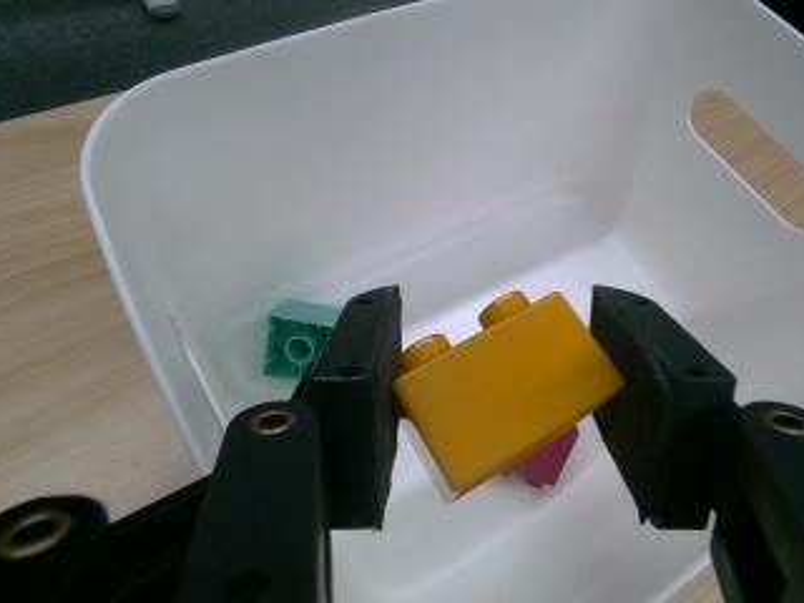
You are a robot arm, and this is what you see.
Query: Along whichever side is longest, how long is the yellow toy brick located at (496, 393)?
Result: 3.3 cm or so.
